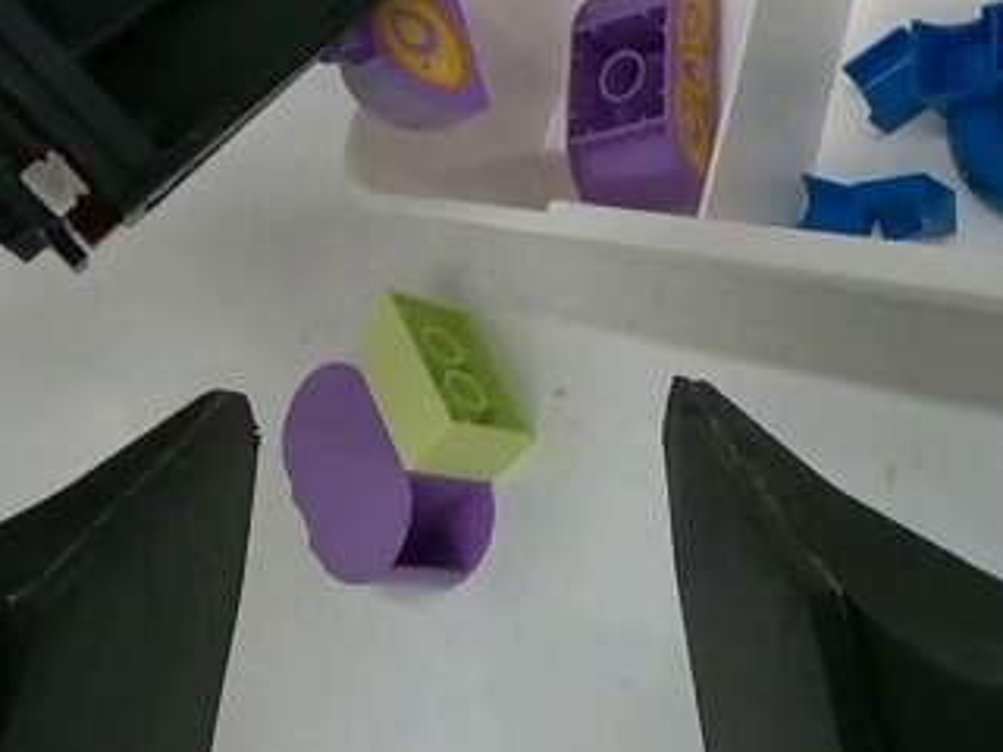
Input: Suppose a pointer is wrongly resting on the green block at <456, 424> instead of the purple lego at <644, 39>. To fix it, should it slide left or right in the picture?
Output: right
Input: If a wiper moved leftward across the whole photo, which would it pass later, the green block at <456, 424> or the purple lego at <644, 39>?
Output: the green block
